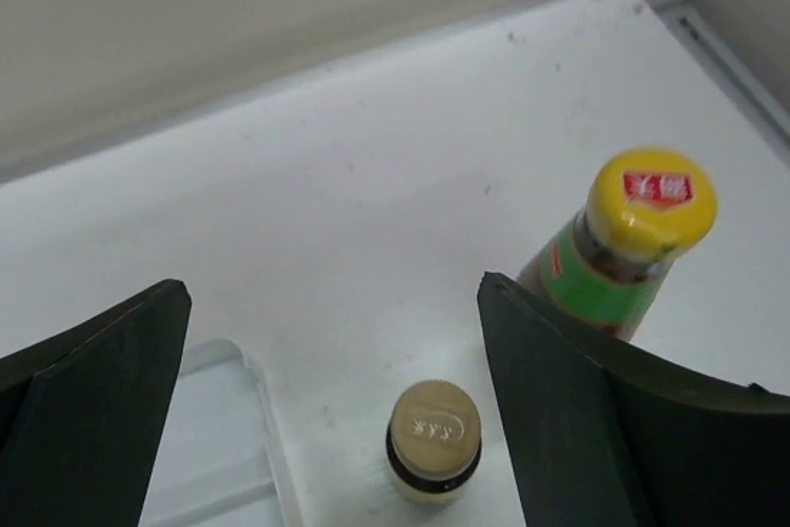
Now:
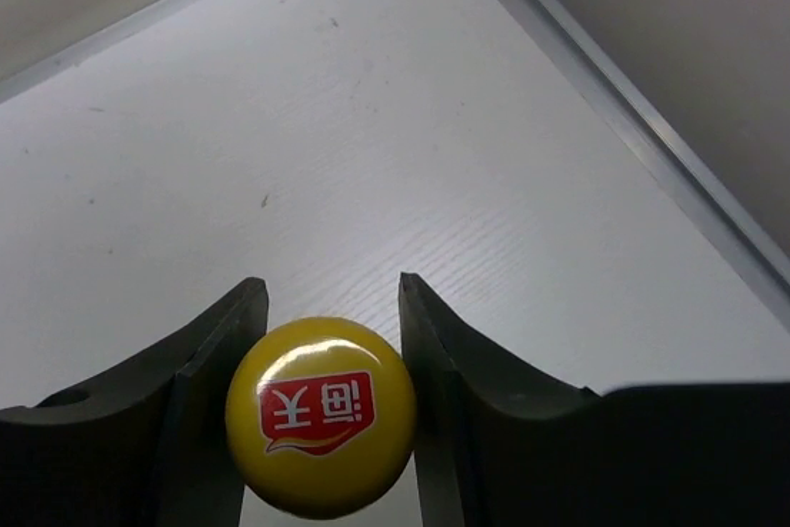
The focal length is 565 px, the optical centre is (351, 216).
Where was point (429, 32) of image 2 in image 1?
[637, 83]
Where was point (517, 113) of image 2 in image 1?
[711, 156]
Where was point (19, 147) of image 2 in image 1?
[300, 120]
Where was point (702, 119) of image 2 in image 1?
out of view
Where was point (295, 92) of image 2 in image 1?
[519, 112]
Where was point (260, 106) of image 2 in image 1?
[490, 118]
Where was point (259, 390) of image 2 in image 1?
moved
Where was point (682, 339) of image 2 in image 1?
out of view
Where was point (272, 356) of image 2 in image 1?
moved
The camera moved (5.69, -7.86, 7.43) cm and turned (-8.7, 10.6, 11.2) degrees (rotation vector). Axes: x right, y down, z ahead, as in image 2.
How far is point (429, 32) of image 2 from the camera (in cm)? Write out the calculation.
In image 1: (637, 83)
Lens distortion: small
Without the rotation = (637, 83) rotated by (8.7, -10.6, -11.2) degrees = (489, -42)
Parallax in y = -42 − 32 = -74 px
Pixels from centre = -42 − 216 = -258 px
Depth = (focal length × move down − pixels from centre × move ahead) ÷ parallax = (565 × (-7.86) − (-258) × 7.43) ÷ (-74) = (-4440.9 − (-1916.94)) ÷ (-74) = -2523.96 ÷ (-74) = 34.1 cm
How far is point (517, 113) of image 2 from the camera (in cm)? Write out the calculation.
In image 1: (711, 156)
Lens distortion: small
Without the rotation = (711, 156) rotated by (8.7, -10.6, -11.2) degrees = (563, 21)
Parallax in y = 21 − 113 = -92 px
Pixels from centre = 21 − 216 = -195 px
Depth = (focal length × move down − pixels from centre × move ahead) ÷ parallax = (565 × (-7.86) − (-195) × 7.43) ÷ (-92) = (-4440.9 − (-1448.85)) ÷ (-92) = -2992.05 ÷ (-92) = 32.5 cm
